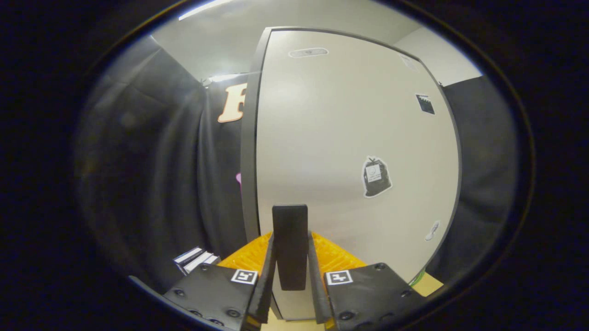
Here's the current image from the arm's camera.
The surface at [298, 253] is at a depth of 5 inches.
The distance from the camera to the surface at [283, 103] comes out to 7 inches.
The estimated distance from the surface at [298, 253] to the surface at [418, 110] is 12 inches.
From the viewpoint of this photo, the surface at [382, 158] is 7 inches away.
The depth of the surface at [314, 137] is 7 inches.
